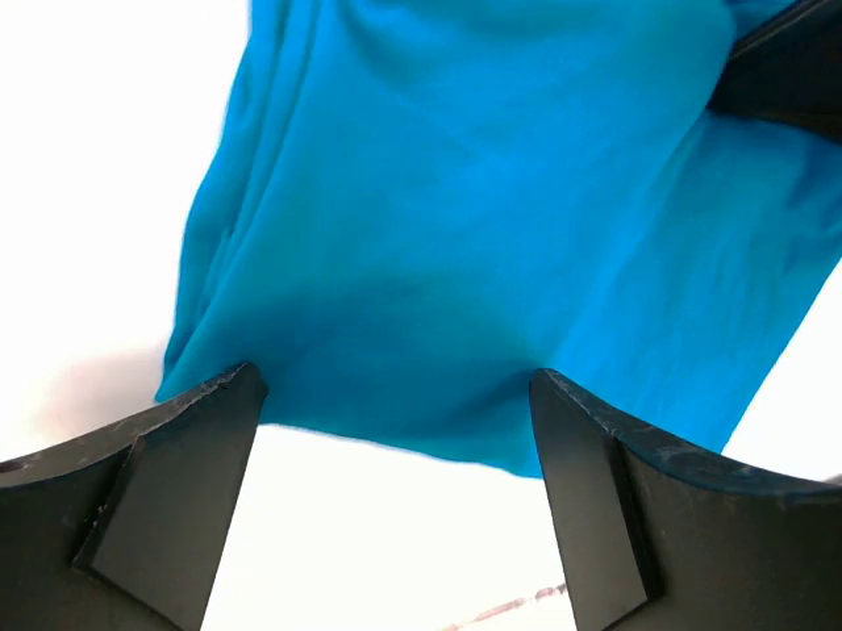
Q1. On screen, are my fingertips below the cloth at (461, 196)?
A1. yes

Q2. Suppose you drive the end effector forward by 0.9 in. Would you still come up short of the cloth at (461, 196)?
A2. yes

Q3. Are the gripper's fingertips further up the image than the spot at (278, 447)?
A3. yes

